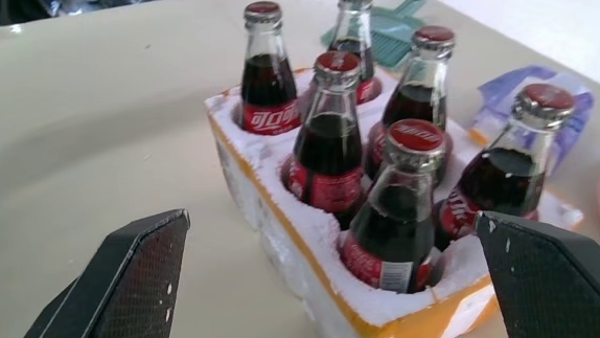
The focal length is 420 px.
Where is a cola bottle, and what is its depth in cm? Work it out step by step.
Location: (271, 113)
Edges: (269, 2), (269, 134)
Size in the image = 134 - 2 = 132 px
Actual size ≈ 9.5 cm
Distance from the camera = focal length * actual size / size in the image = 420 * 9.5 / 132 = 30.2 cm
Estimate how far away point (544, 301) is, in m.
0.075
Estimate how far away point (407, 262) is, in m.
0.226
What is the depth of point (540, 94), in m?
0.217
